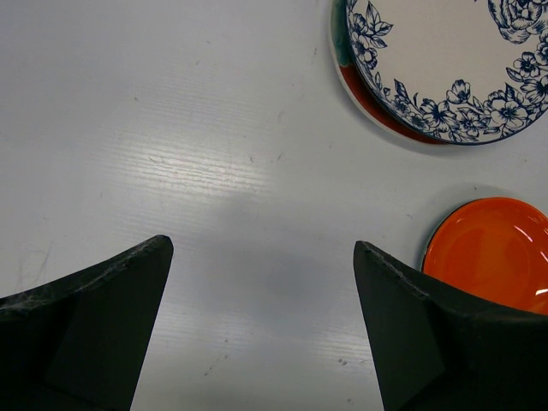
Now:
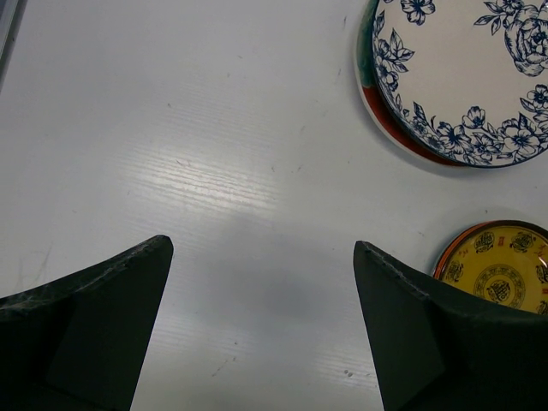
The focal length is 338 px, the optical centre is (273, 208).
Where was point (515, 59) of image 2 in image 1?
[500, 26]
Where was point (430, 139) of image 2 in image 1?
[413, 118]
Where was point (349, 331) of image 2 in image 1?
[341, 321]
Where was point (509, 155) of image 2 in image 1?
[497, 129]
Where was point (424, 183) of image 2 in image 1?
[410, 164]
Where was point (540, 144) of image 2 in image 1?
[528, 116]
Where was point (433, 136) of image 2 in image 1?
[416, 115]
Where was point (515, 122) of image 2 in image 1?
[502, 94]
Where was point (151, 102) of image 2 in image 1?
[117, 97]
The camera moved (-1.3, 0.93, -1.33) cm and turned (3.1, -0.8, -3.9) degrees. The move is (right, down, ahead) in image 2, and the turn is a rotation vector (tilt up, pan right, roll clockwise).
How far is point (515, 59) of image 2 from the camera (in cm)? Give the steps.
In image 1: (500, 26)
Lens distortion: small
Corrected for the turn = (500, 26) rotated by (-3.1, 0.8, 3.9) degrees = (512, 63)
Parallax in y = 63 − 59 = 4 px, too small to triangulate
Depth by eye ≈ 32.3 cm
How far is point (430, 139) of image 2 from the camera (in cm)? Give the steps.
In image 1: (413, 118)
Lens distortion: small
Corrected for the turn = (413, 118) rotated by (-3.1, 0.8, 3.9) degrees = (422, 147)
Parallax in x = 422 − 430 = -8 px, too small to triangulate
Depth by eye ≈ 29.9 cm
